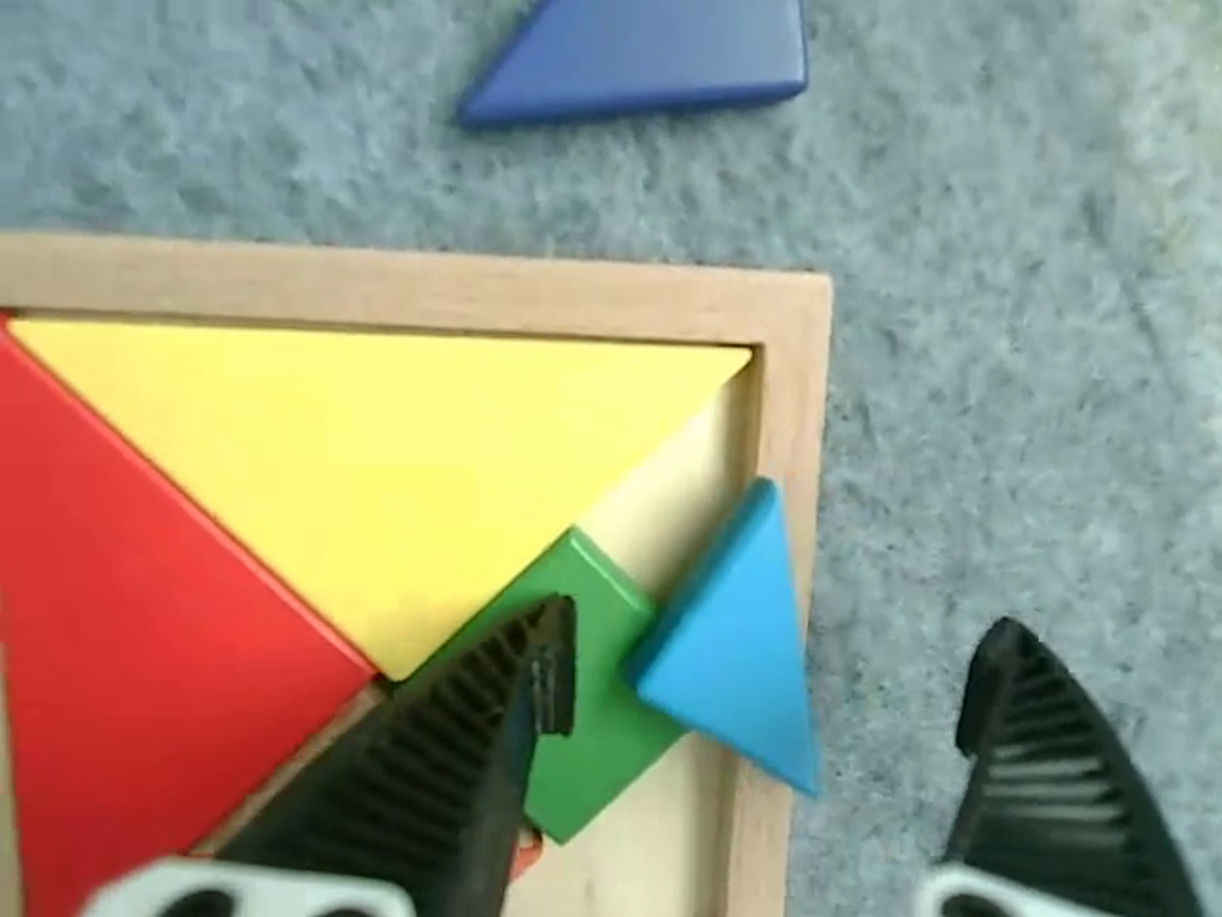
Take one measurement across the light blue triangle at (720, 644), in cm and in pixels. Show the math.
Physical size: about 2.5 cm
Edge pixels: (629, 656), (801, 635)
Size in the image = sqrt((801 - 629)^2 + (656 - 635)^2) = 173 px
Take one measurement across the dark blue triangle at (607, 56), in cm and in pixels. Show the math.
Physical size: about 4.3 cm
Edge pixels: (485, 67), (804, 39)
Size in the image = sqrt((804 - 485)^2 + (67 - 39)^2) = 320 px
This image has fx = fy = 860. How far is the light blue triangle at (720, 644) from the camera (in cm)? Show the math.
Depth = focal length * physical size / size in the image = 860 * 2.5 / 173 = 12.4 cm
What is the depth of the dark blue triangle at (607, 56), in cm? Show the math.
Depth = focal length * physical size / size in the image = 860 * 4.3 / 320 = 11.6 cm
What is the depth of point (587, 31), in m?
0.112
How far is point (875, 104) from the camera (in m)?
0.128
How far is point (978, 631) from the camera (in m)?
0.143
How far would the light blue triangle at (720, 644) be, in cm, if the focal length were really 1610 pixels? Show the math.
Depth = focal length * physical size / size in the image = 1610 * 2.5 / 173 = 23.3 cm
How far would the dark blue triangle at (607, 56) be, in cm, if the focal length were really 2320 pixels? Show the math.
Depth = focal length * physical size / size in the image = 2320 * 4.3 / 320 = 31.2 cm
